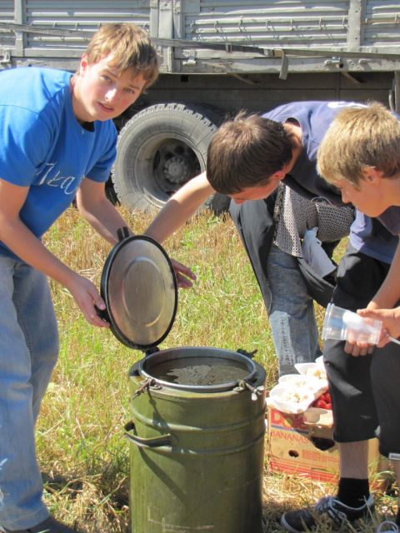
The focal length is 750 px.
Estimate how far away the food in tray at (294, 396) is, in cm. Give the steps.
Edges: (281, 395), (309, 398)
True span ≈ 13.1 cm
Apparent span = √((309 - 281)² + (398 - 395)²) = 28 px
Distance from the camera = focal length · true span / apparent span = 750 · 13.1 / 28 = 350.9 cm
